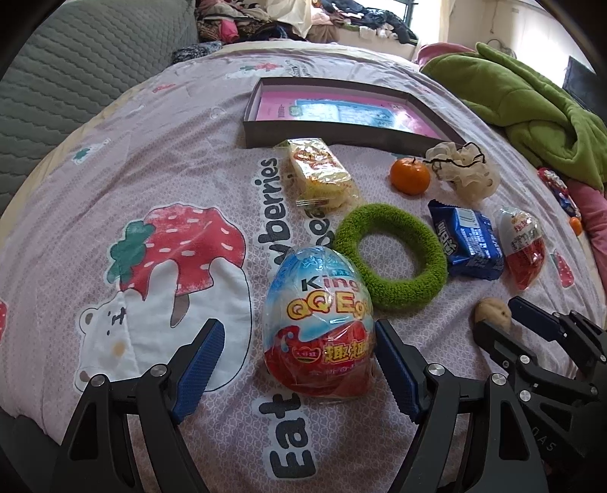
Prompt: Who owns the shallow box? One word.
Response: Unknown

Prompt: Please tell me the depth of the point at [166, 287] as seen from the camera. In centimeters, please. Digits only.
Response: 13.2

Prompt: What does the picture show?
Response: A robot gripper's black jaws are around a large wrapped egg on a bed, with snacks, a small orange fruit, a fuzzy ring and a shallow box nearby.

Prompt: How far is the blue-and-red wrapped toy egg at [319, 322] located from the point at [173, 201]? In centimeters, please. Digits only.
Response: 16.5

Prompt: farther from camera: the point at [173, 201] or the blue-and-red wrapped toy egg at [319, 322]?
Response: point at [173, 201]

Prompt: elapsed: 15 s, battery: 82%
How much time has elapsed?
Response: 15 seconds

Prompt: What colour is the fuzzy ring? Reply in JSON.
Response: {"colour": "green"}

